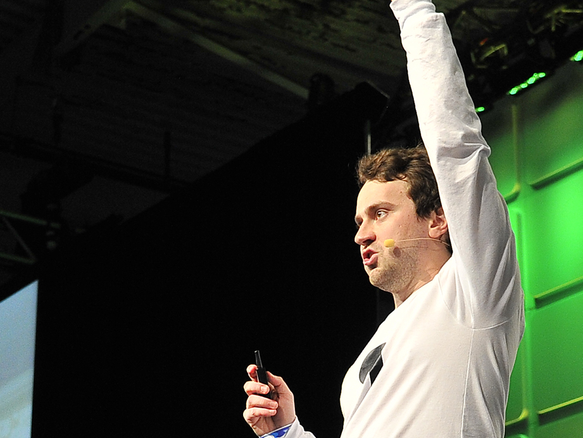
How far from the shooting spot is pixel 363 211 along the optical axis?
7.01 ft

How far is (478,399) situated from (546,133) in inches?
178

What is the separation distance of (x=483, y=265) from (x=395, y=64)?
563cm

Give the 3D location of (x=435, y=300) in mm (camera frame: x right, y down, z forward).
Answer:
(202, 115, 2045)

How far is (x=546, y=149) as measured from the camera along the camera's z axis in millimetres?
6375

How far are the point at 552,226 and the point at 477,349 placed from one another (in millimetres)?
4323

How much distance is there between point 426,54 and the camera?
1.97m

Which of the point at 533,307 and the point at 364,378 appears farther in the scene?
the point at 533,307

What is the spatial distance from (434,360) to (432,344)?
2cm

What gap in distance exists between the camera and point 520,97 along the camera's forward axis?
259 inches

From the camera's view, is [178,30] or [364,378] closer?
[364,378]

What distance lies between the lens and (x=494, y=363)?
2018 millimetres

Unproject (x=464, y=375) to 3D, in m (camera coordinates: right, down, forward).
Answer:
(0.24, 0.21, 1.99)

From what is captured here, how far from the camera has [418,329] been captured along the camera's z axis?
203cm

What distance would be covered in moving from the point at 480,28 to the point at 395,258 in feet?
15.5

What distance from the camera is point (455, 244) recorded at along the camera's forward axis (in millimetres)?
1950

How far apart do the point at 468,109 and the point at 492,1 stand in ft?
14.8

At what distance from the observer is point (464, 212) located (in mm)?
1928

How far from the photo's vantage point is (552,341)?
20.1ft

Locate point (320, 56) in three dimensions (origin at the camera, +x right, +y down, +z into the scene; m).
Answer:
(0.15, -0.83, 7.44)
